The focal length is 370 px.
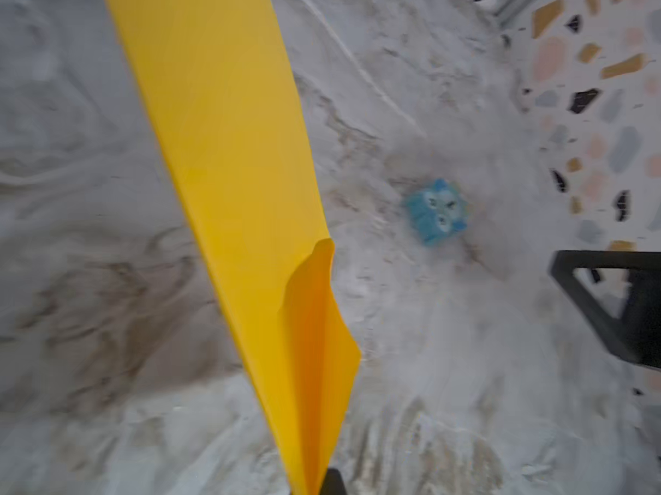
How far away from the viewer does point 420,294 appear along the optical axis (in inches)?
13.20

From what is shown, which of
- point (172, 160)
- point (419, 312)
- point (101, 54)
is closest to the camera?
point (172, 160)

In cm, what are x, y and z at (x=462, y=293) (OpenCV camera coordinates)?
(13.2, 4.5, 37.1)

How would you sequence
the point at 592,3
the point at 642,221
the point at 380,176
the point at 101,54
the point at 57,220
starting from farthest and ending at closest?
the point at 592,3 → the point at 642,221 → the point at 380,176 → the point at 101,54 → the point at 57,220

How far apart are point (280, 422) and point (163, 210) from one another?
19.0 cm

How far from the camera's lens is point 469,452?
1.005 ft

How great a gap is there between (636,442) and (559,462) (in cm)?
21.6

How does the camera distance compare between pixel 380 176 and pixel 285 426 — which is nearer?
pixel 285 426

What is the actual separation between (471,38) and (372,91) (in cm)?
28.6

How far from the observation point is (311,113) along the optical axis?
1.087 feet

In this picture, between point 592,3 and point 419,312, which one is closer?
point 419,312

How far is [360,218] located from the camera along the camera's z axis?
32.3 centimetres

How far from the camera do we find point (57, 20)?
232 mm

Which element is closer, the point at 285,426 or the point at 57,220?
the point at 285,426

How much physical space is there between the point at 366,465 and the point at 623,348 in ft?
0.584

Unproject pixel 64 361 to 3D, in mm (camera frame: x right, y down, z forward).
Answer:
(-131, 53, 175)

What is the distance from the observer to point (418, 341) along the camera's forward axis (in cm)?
31.5

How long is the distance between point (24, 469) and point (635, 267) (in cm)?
34.0

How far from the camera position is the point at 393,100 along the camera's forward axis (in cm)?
40.9

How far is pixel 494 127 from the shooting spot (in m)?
0.528

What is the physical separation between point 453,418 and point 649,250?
456 mm

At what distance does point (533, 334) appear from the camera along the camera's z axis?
42.2cm

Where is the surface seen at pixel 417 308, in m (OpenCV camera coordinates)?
(0.077, 0.053, 0.327)
